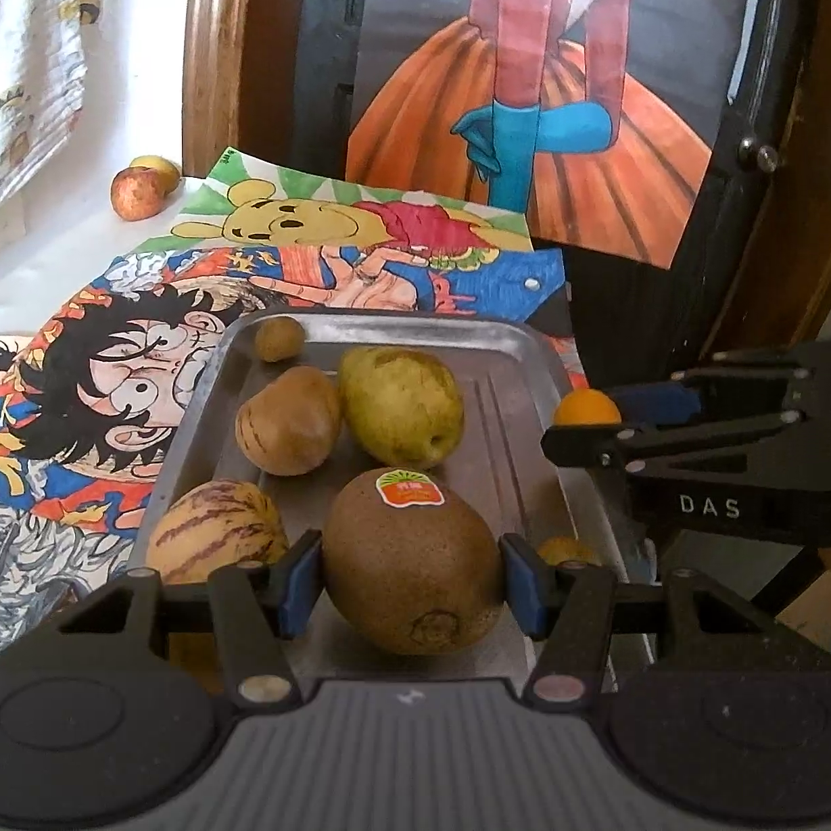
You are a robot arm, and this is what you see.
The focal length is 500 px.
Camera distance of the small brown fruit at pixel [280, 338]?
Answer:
280mm
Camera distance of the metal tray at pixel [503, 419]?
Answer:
267mm
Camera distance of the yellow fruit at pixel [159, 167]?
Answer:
465mm
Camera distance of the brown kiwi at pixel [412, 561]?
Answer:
121mm
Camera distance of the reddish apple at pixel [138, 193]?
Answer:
422mm
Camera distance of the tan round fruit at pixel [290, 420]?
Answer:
200mm
